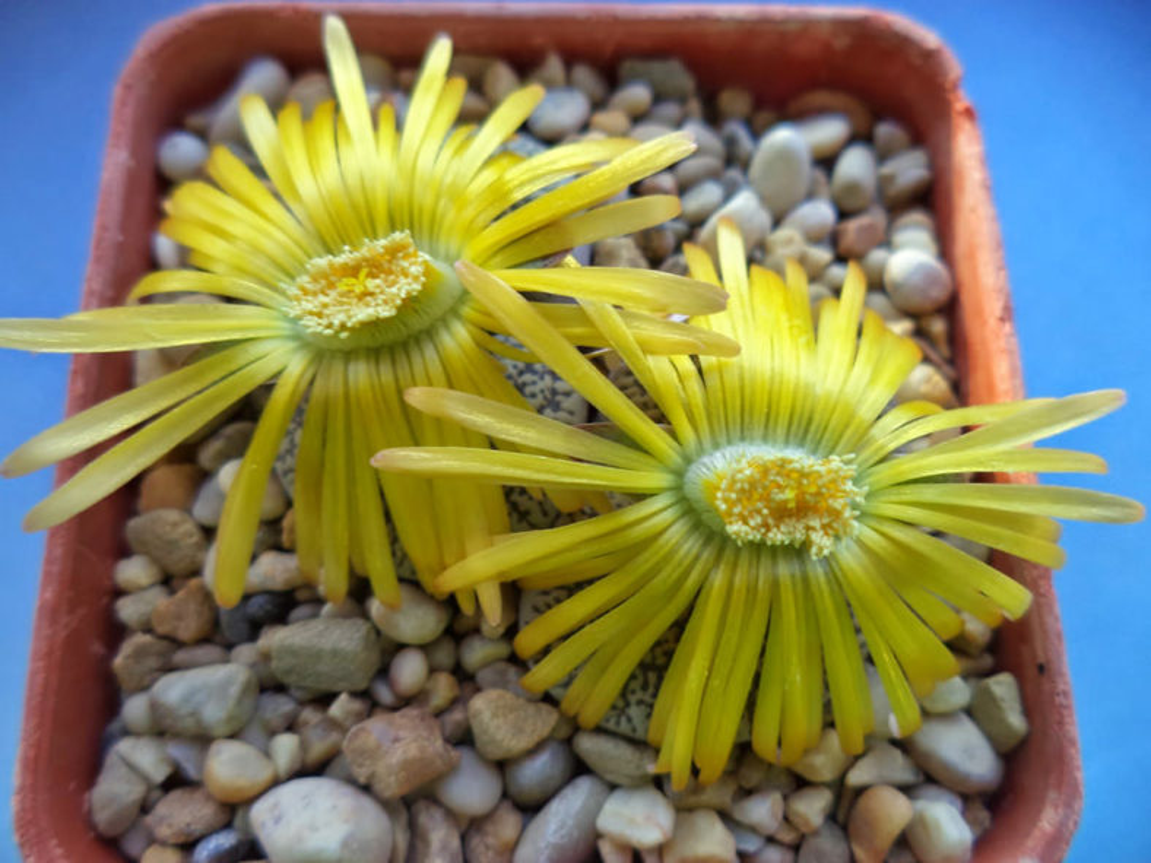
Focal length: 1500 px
**Camera distance of the flower center at [776, 497]? Give it in mm. A rough figure will do. Spell it out.**
Seventy-eight millimetres

**How far off is the brown pebble at [833, 105] from whoever took this picture? Give it in mm. A rough figure will do. Spell it out.**
One hundred four millimetres

**between the gray pebble at [780, 168] and the yellow flower at [766, 516] which is further from camera**
The gray pebble

**Tell me the distance from the camera to the pebble at [398, 752]. Give it in mm. A rough figure will do. Spell it out.**
Eighty-two millimetres

**Looking at this picture, how long is the yellow flower at [766, 516]? Give it in mm. A rough figure will do. Spell it out.**
Forty-one millimetres

**Taking depth into account, what's the distance between the brown pebble at [833, 105] and the yellow flower at [766, 516]? Give it in mm. A rough figure will do. Spell it out.**
Thirty-eight millimetres

